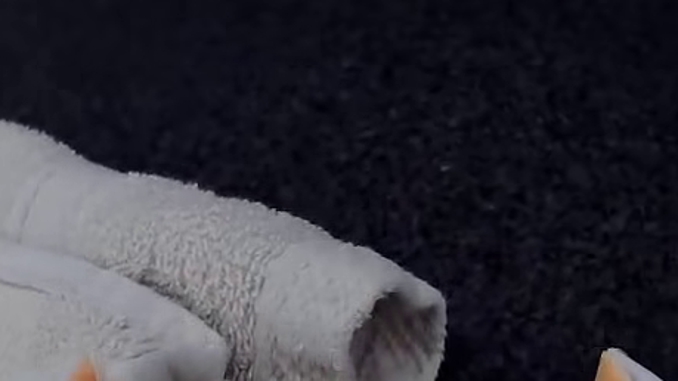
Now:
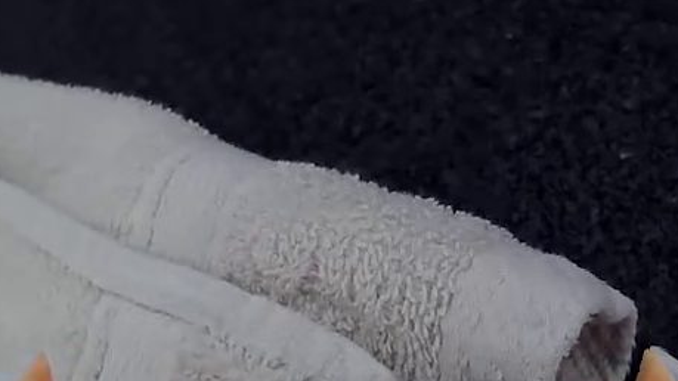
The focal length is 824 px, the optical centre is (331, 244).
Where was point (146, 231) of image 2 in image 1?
[17, 238]
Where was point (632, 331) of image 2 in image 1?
[443, 320]
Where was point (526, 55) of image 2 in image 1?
[360, 81]
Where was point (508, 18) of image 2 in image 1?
[347, 48]
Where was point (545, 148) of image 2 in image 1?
[372, 164]
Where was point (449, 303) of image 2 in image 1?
[261, 286]
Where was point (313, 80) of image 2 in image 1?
[170, 108]
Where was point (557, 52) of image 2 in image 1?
[389, 77]
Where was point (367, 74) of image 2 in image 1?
[217, 102]
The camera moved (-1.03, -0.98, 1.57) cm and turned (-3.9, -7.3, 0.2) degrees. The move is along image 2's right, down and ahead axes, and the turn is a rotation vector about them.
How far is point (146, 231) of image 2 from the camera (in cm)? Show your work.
Same point in image 1: (17, 238)
Lens distortion: too large to triangulate
Depth: about 15.0 cm
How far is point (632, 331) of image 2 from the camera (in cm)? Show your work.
Same point in image 1: (443, 320)
Lens distortion: too large to triangulate
Depth: about 11.6 cm
